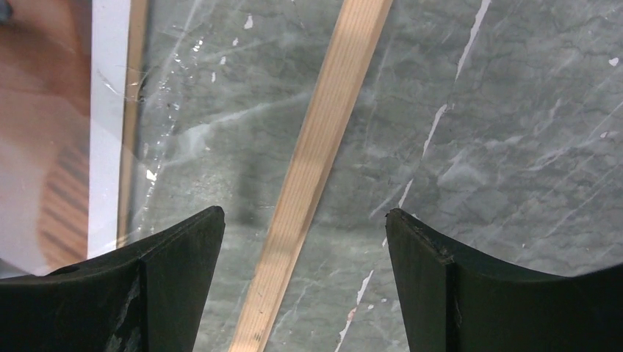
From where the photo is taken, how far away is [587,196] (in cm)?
17.0

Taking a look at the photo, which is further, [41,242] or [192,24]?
[41,242]

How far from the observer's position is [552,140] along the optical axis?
0.161m

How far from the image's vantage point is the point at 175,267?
0.325ft

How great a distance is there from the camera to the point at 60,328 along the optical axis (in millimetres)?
56

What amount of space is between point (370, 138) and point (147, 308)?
119mm

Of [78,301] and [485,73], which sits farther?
[485,73]

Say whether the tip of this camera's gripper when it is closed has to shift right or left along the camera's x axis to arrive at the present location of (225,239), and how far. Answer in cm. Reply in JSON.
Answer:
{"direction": "left", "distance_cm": 4.6}

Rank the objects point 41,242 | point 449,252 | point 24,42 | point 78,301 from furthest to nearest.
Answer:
point 41,242 > point 24,42 > point 449,252 > point 78,301

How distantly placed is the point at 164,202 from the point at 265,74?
0.287 ft

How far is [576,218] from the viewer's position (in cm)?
17.4

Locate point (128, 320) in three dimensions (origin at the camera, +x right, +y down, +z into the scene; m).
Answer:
(-0.045, 0.035, 0.075)

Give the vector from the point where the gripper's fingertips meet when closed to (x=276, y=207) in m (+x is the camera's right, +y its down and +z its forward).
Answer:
(-0.016, -0.001, 0.023)

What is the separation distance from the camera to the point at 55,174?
163 millimetres

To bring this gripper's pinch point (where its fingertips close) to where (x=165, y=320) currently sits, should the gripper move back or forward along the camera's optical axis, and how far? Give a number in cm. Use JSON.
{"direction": "back", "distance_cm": 5.6}

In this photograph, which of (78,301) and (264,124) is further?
(264,124)

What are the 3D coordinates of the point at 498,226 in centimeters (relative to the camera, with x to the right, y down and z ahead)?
(10.0, 2.9, 17.5)

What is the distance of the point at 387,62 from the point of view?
0.151 m

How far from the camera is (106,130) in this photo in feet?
0.513

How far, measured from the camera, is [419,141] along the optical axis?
0.530ft

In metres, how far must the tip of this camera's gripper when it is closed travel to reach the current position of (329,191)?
0.026

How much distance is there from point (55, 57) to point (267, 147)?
10.6 centimetres

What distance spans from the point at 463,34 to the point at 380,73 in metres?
0.042

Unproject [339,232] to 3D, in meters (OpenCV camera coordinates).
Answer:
(0.012, 0.032, 0.176)

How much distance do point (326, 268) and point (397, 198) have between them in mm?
57

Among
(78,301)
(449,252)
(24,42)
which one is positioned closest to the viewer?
(78,301)
